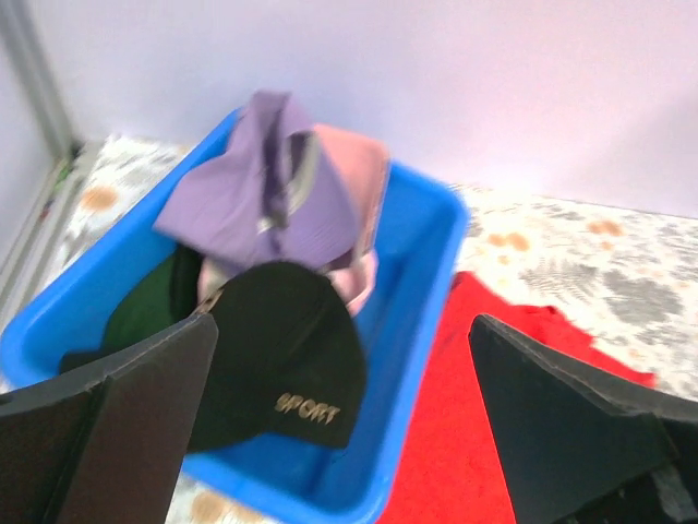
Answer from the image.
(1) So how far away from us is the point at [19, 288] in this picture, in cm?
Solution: 46.2 centimetres
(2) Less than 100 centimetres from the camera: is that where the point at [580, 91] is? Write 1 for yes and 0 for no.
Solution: 1
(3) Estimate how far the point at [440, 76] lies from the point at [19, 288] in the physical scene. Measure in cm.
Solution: 56.4 centimetres
